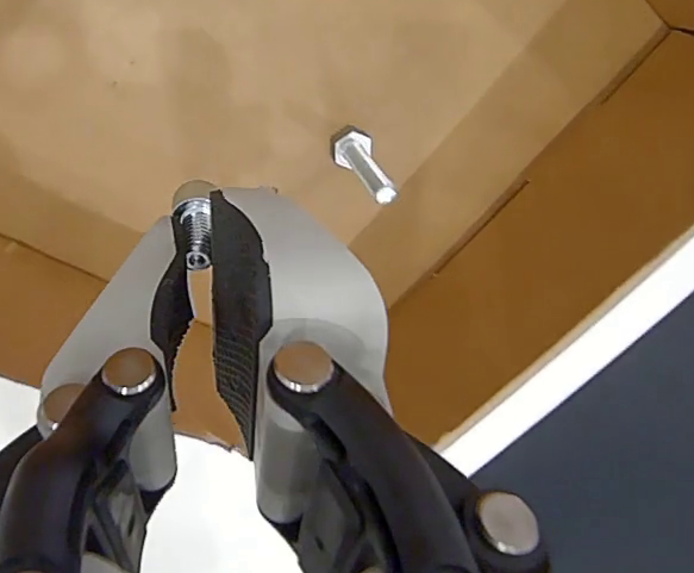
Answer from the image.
Input: How far from the camera would you say the silver bolt @ column 191, row 210 is (meters)?
Output: ~0.123 metres
Input: Looking at this photo, is the surface at column 681, row 200 or the surface at column 87, row 60 farther from where the picture was taken?
Output: The surface at column 681, row 200
Input: Note to self: check how much farther the surface at column 655, row 505 is from the camera than the surface at column 599, row 123. I need it in meters.
Output: ~0.644 metres
